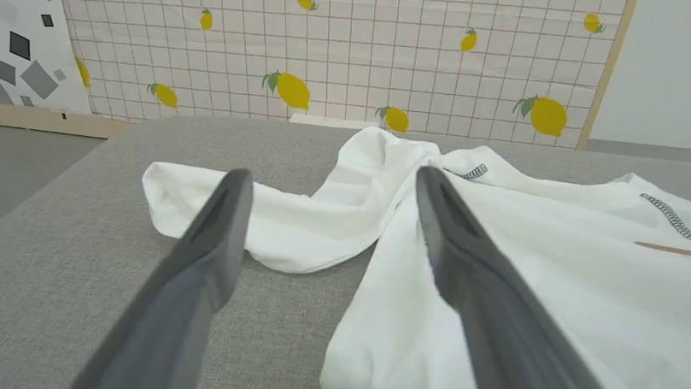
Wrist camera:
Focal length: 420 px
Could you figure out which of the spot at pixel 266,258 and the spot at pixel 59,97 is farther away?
the spot at pixel 59,97
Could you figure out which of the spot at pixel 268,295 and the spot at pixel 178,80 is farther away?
the spot at pixel 178,80
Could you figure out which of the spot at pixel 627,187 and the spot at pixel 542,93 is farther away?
the spot at pixel 542,93
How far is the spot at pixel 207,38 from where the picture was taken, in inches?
37.1 in
